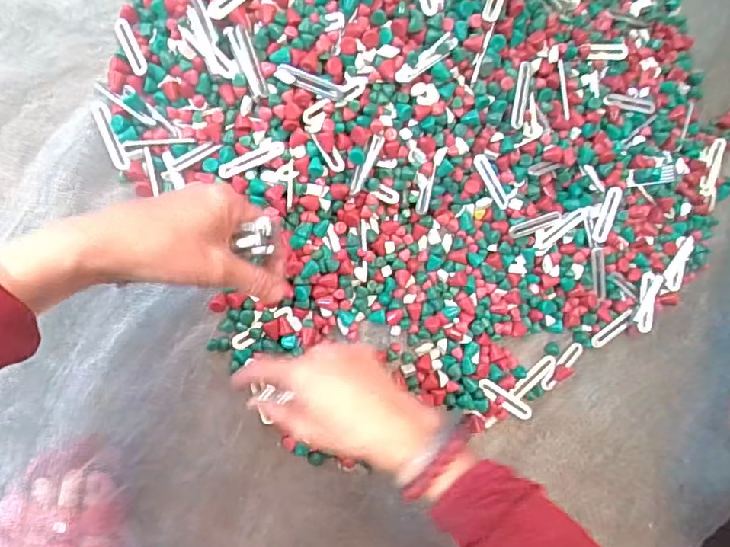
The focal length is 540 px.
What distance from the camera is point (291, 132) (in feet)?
1.514

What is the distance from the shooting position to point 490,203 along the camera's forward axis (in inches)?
19.85

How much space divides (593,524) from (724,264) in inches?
11.53

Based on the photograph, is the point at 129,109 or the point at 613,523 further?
the point at 613,523

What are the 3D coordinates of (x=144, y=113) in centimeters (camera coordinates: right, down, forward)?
(-18.6, -13.6, 46.0)

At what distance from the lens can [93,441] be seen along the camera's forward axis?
401 millimetres

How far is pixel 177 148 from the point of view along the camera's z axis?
46.2 centimetres

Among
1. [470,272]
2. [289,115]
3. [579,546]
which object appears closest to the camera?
[579,546]

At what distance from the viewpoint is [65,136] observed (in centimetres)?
44.1

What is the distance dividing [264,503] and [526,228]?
342 mm

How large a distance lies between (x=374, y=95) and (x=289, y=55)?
0.076 meters

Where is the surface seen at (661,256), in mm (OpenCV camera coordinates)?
(294, -17, 539)

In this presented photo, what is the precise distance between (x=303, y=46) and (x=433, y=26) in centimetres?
10.9

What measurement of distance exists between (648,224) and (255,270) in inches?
15.80

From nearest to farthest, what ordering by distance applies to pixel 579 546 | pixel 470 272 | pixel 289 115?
pixel 579 546 → pixel 289 115 → pixel 470 272

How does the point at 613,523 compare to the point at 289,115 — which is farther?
the point at 613,523

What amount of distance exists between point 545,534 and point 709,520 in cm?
31.9

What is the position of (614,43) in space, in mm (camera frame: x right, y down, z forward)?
(230, -212, 502)

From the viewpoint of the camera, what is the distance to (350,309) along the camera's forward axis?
0.488m

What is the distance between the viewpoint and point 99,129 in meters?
0.451

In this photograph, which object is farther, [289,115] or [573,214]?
[573,214]

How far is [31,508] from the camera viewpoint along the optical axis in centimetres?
40.4

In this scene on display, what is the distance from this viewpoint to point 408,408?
1.191 feet
